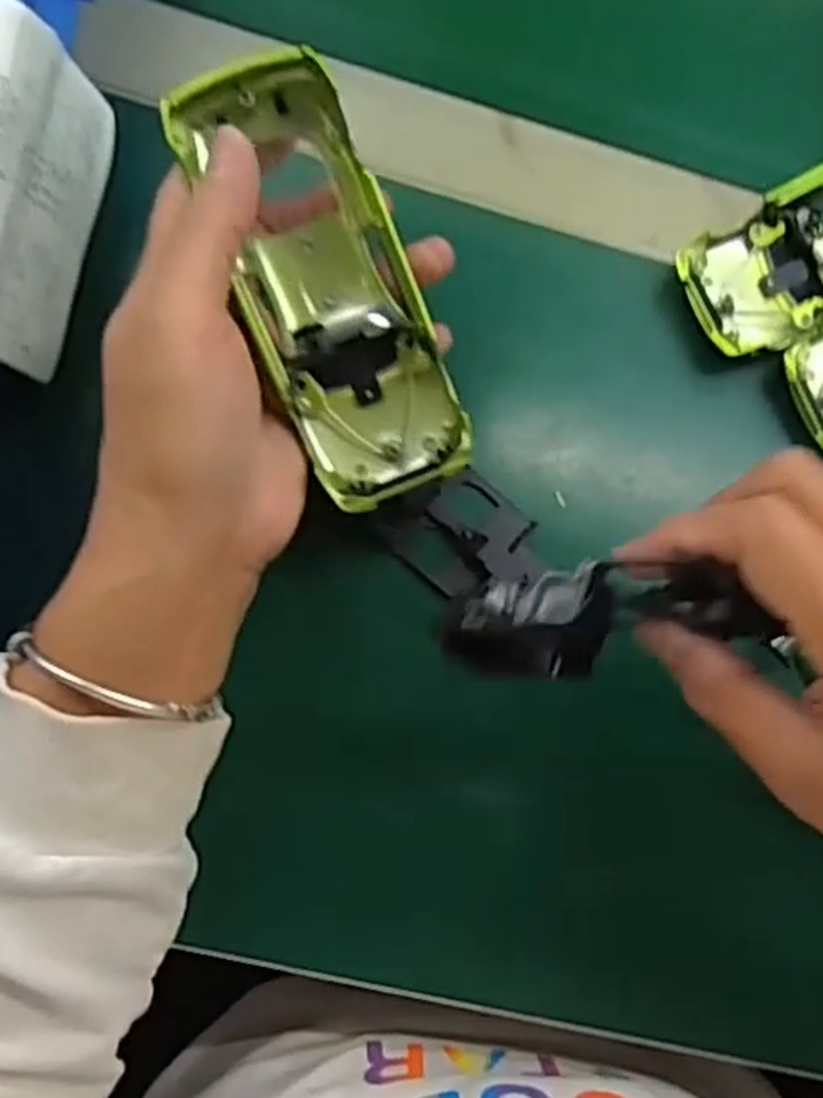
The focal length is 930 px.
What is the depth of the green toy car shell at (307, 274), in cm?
30.0
